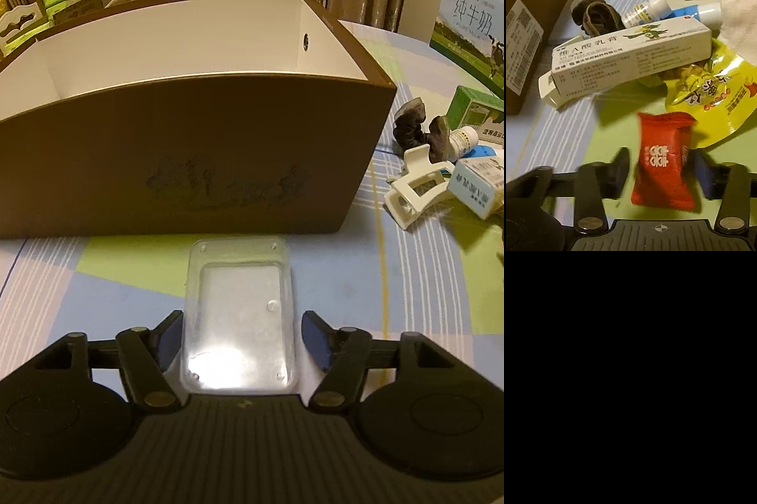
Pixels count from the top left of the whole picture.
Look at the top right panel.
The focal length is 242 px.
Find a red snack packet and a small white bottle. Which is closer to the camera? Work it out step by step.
Red snack packet: pixel (663, 163), depth ≈ 14.7 cm
Small white bottle: pixel (646, 11), depth ≈ 22.3 cm
Comparison: 14.7 < 22.3
Closer: red snack packet
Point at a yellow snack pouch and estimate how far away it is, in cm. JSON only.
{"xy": [723, 102], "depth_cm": 17.6}
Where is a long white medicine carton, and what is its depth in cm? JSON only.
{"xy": [636, 53], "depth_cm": 17.3}
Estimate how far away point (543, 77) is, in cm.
22.1
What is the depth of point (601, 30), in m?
0.222
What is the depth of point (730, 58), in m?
0.190
